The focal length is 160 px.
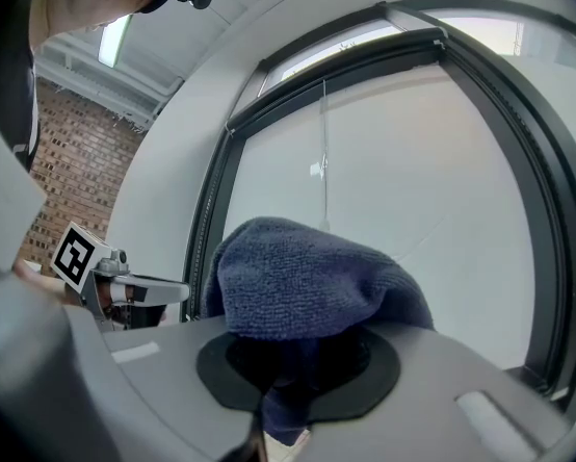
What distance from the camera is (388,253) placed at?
0.779 feet

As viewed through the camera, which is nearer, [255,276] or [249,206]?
[255,276]

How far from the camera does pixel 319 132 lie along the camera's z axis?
405 millimetres

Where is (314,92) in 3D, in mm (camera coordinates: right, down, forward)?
(76, -444, 399)

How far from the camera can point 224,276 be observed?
7.0 cm

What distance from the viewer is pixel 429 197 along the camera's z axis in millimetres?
209

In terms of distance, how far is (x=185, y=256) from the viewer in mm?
519

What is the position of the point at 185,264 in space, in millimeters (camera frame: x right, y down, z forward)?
(-363, 119, 508)

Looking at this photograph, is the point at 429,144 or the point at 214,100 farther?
the point at 214,100

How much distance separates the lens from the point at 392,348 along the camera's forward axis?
46 millimetres

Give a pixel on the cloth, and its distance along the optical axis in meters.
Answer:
(308, 283), 0.062 meters

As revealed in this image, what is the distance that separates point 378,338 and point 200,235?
56.6 centimetres

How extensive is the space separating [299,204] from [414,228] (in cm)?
25.4

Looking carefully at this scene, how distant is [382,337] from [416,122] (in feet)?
1.380

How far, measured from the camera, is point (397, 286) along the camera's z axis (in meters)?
0.063

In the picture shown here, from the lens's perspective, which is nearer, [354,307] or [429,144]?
[354,307]

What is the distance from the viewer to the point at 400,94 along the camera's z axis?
0.271 m

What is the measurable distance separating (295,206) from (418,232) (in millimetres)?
273
